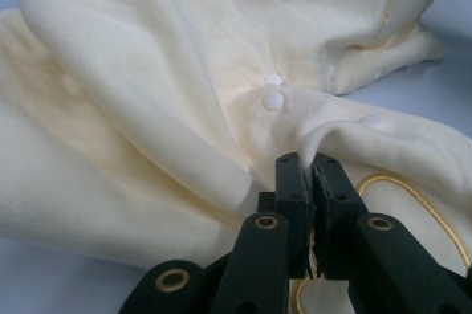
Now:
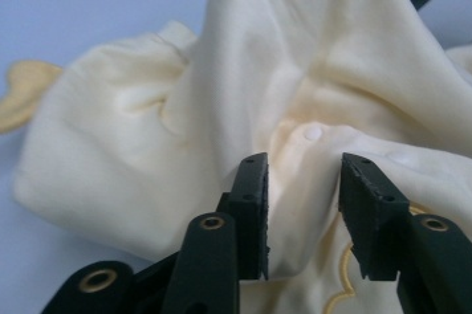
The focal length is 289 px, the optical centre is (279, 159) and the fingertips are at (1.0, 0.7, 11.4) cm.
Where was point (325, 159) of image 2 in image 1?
[296, 135]
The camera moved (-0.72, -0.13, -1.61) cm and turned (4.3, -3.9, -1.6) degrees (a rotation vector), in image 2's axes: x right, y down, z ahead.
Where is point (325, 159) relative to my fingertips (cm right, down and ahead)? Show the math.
In image 1: (296, 135)
Lens distortion: small
Corrected for the turn = (296, 135) rotated by (-4.3, 3.9, 1.6) degrees = (316, 157)
Disparity in x = 316 - 325 = -9 px, too small to triangulate
Estimated depth ≈ 12.2 cm
Right of the camera = (x - centre x) · depth / focal length = (325 - 279) · 12.2 / 289 = 1.9 cm
Down from the camera = (y - centre y) · depth / focal length = (159 - 159) · 12.2 / 289 = 0.0 cm
From the fingertips = (right, down, depth) - fingertips = (1.9, 0.0, 12.2) - (1.0, 0.7, 11.4) = (0.9, -0.7, 0.8) cm
If I closed now, would that point be between the fingertips? maybe
